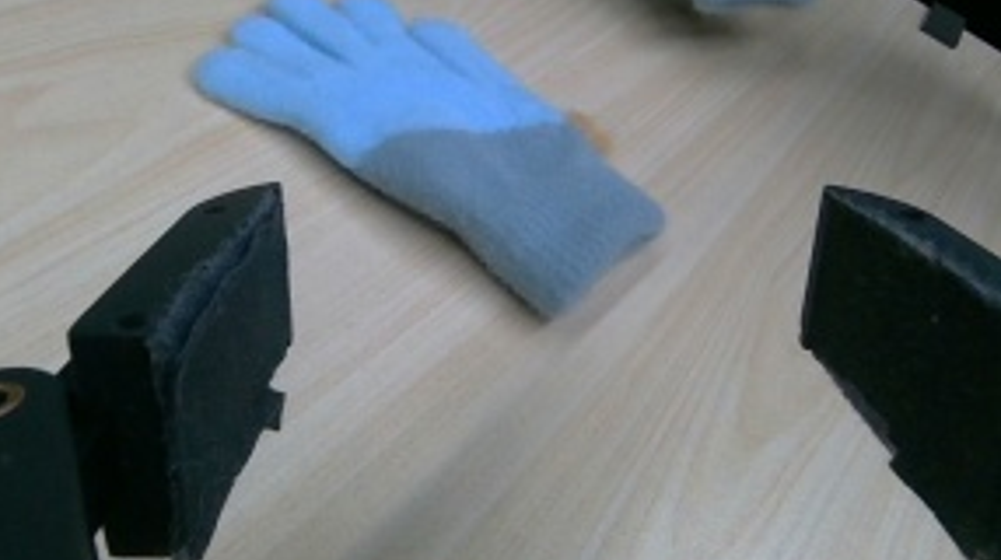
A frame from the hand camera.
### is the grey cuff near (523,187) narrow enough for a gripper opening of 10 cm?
Yes.

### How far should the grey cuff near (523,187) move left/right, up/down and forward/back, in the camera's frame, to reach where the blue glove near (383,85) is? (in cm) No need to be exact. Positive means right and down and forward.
-4, -3, 2

